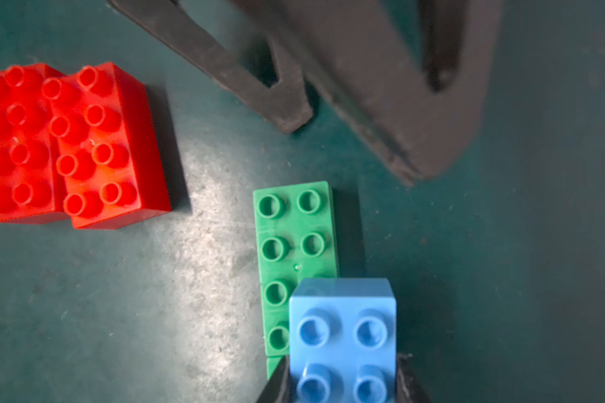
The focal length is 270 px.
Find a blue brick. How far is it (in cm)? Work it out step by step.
Position in the image: (341, 312)
Edge pixels: (289, 371), (395, 371)
Apparent span = 395 - 289 = 106 px
Real span ~ 3.0 cm
Distance = focal length * real span / apparent span = 270 * 3.0 / 106 = 7.6 cm
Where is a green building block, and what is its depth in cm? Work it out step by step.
Position in the image: (293, 209)
Edge pixels: (259, 272), (337, 266)
Apparent span = sqrt((337 - 259)**2 + (272 - 266)**2) = 78 px
Real span ~ 3.3 cm
Distance = focal length * real span / apparent span = 270 * 3.3 / 78 = 11.4 cm
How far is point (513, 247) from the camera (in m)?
0.133
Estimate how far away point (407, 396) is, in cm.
6.9
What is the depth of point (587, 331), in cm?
12.9
